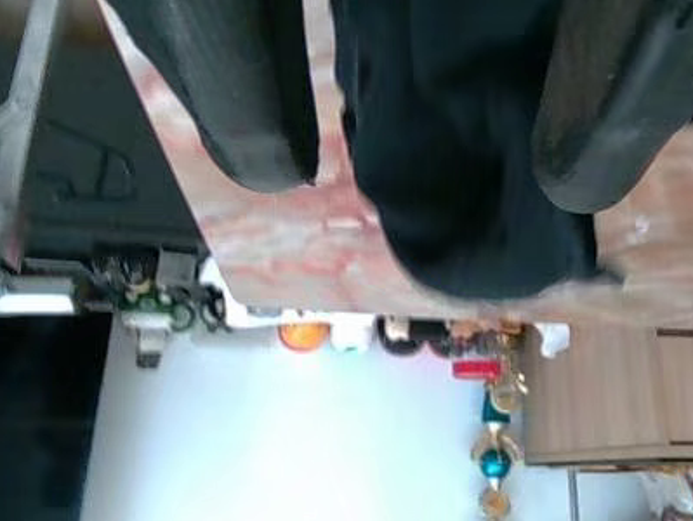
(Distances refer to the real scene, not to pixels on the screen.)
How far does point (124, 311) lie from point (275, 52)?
1339mm

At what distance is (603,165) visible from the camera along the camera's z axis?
8.2 centimetres

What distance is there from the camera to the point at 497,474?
4.473 feet

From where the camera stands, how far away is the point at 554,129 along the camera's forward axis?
89 millimetres

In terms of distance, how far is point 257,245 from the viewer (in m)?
0.57

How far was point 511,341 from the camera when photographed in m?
1.32

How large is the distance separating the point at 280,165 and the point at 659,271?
0.61 m

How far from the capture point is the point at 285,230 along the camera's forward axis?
53.5 centimetres

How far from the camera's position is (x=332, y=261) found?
60.0 centimetres

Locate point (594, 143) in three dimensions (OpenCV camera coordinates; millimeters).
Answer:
(29, -14, 78)

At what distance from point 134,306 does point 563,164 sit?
52.86 inches

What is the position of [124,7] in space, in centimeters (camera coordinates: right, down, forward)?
(-2.1, -2.4, 6.6)

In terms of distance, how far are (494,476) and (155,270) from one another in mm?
764

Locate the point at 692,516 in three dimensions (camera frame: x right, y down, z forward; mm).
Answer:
(586, 437, 1131)

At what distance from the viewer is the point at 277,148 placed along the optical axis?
85 millimetres

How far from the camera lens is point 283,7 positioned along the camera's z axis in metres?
0.07
